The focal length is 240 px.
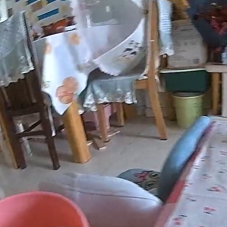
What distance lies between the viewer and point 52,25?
1.892 meters

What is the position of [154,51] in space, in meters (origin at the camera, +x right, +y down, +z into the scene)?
(0.226, -0.366, 1.368)

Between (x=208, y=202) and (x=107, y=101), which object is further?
(x=107, y=101)

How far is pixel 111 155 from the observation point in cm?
147.0

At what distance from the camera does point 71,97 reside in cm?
133.3

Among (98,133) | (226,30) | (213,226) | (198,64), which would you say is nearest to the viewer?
(213,226)

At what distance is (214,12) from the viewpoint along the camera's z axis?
1328mm

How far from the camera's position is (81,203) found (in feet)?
1.173

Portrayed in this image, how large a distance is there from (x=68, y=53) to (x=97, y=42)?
0.557 feet

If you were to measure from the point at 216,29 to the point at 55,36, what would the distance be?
0.916m

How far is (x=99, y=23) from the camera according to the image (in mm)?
1443

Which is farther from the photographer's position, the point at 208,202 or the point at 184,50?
the point at 184,50

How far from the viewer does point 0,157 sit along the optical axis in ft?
6.324

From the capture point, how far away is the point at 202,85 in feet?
4.799

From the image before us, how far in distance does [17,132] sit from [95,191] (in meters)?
1.346

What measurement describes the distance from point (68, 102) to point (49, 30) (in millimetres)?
888

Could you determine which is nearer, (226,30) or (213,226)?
(213,226)

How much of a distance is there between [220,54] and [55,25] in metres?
1.245

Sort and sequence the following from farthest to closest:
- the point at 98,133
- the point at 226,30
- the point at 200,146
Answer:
the point at 98,133, the point at 226,30, the point at 200,146

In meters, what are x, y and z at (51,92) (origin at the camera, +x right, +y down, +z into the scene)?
(-0.331, -0.118, 1.242)

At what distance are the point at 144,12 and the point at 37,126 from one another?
0.950 meters

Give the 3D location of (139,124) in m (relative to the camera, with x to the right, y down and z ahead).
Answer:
(0.201, 0.088, 1.826)

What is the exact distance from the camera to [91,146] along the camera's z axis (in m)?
1.669
